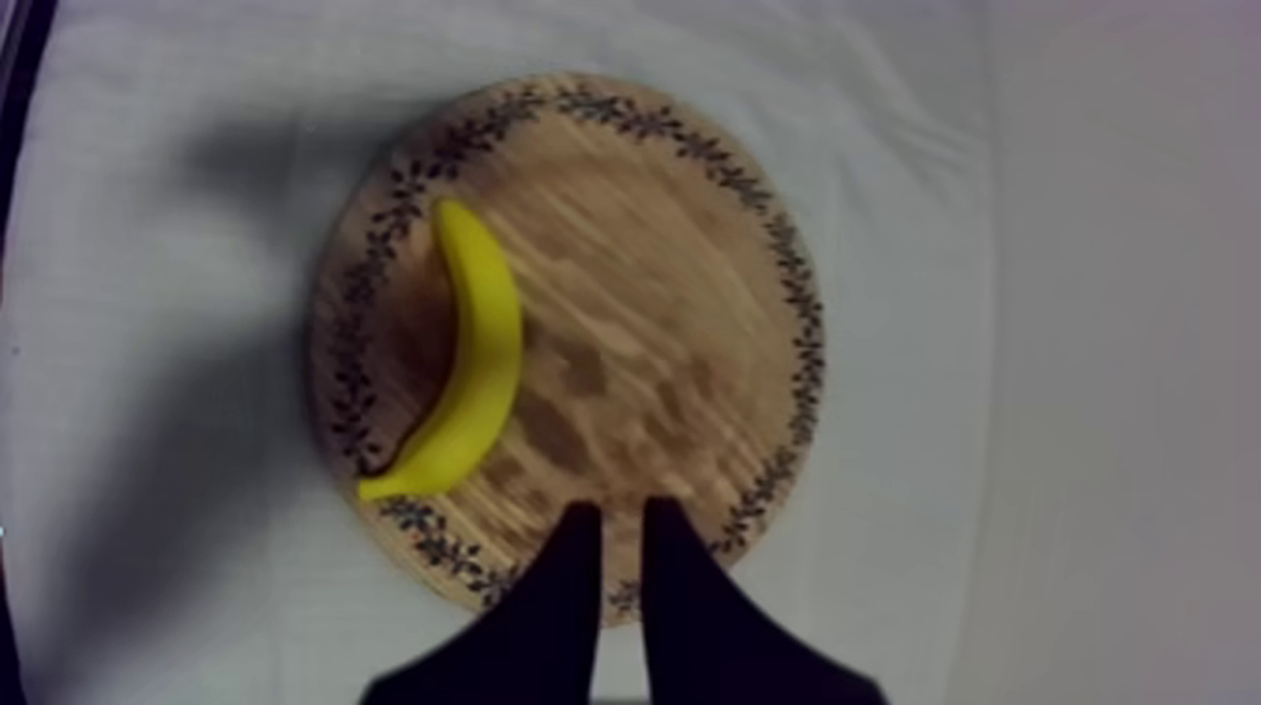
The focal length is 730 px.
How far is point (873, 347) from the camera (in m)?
0.487
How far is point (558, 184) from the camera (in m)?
0.373
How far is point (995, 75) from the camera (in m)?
0.549
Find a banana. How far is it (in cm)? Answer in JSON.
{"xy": [470, 357], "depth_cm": 32.3}
